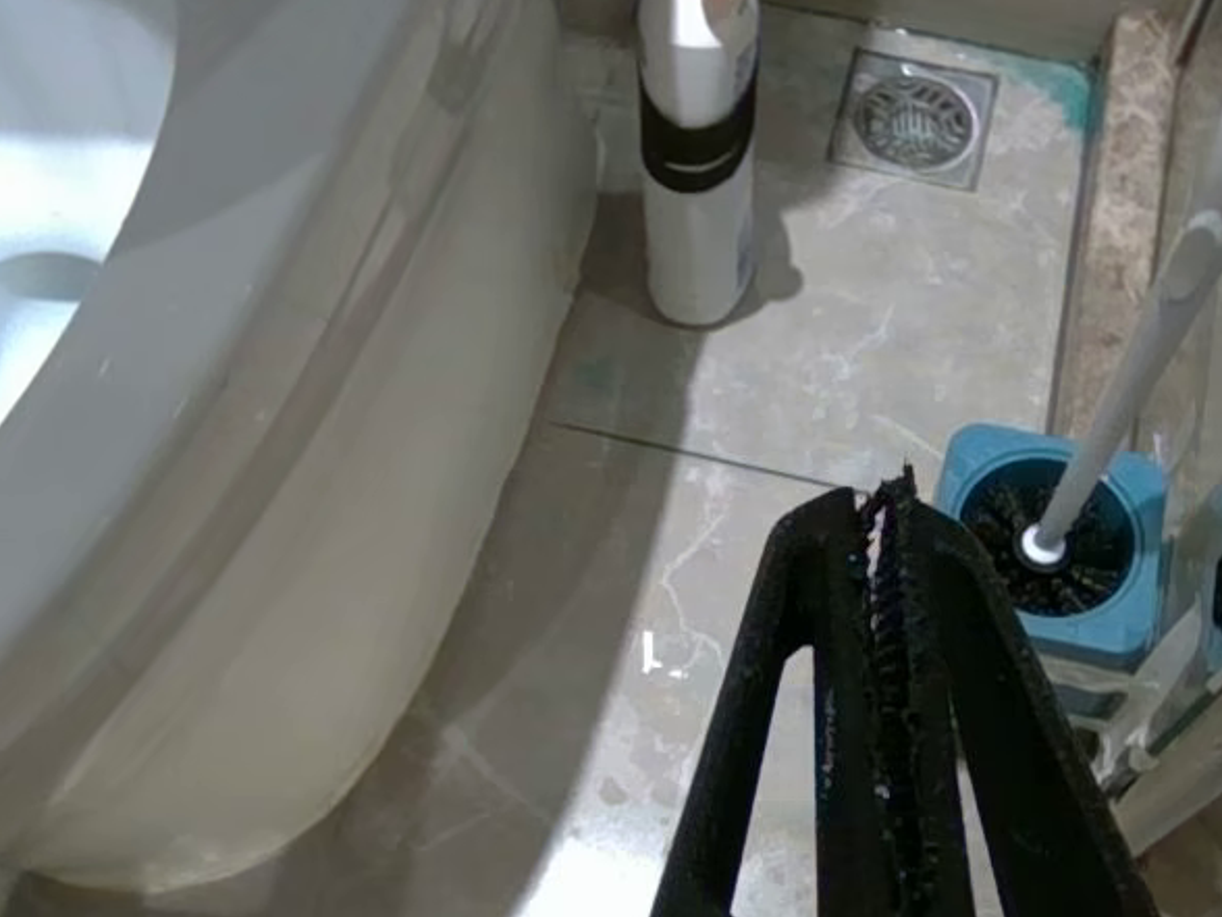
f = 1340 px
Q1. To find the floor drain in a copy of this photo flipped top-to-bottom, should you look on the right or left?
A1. Right

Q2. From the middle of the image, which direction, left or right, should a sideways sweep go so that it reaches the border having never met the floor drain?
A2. Left

